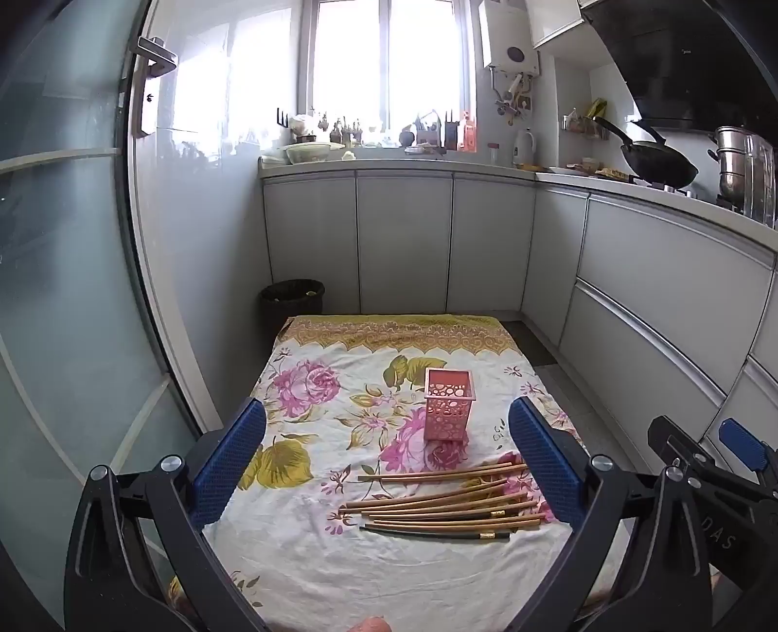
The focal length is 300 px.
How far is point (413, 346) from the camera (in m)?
0.732
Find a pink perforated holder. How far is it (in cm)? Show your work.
Pixel: (441, 420)
Opposite edges: (426, 403), (471, 405)
Size in pixels = sqrt((471 - 426)**2 + (405 - 403)**2) = 45 px
Actual size ~ 6.8 cm
Distance from the camera = focal length * actual size / size in pixels = 300 * 6.8 / 45 = 45.3 cm
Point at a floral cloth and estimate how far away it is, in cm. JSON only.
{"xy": [344, 413], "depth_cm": 53.3}
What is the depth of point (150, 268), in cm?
34.3
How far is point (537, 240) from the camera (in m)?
1.230
